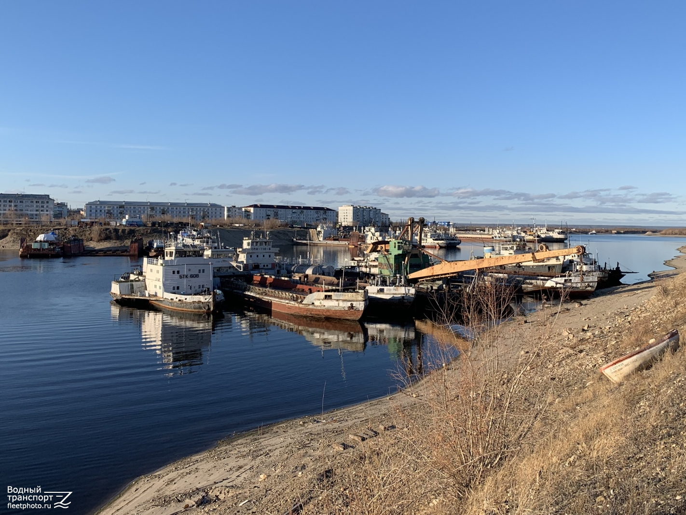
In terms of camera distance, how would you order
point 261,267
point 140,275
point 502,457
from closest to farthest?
point 502,457, point 140,275, point 261,267

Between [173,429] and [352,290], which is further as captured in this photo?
[352,290]

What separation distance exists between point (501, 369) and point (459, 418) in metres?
8.27

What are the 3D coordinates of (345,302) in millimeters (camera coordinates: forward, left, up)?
(37125, -202, -3421)

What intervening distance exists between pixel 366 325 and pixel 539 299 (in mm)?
21049

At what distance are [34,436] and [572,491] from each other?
16708mm

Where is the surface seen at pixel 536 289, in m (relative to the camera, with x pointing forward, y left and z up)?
(49.84, -19.83, -3.31)

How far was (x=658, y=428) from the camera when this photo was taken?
9484 mm

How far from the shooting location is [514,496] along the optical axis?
7.40m

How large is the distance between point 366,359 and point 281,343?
6.20 m

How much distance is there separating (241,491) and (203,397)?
9756mm

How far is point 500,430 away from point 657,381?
6736 millimetres

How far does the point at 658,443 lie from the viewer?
8852 mm

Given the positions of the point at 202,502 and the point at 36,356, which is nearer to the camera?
the point at 202,502

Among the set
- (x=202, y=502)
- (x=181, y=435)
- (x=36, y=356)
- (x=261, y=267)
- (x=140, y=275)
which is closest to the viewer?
(x=202, y=502)

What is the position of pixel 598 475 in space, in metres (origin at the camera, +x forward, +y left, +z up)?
(7.88, -4.13, -3.53)

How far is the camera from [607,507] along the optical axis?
23.0 ft

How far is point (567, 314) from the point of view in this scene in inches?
1364

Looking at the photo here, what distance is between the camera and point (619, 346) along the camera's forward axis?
750 inches

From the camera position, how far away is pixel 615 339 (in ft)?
68.1

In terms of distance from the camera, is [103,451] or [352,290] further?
[352,290]

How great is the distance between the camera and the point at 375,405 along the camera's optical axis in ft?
60.6

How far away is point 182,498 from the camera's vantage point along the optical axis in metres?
11.5
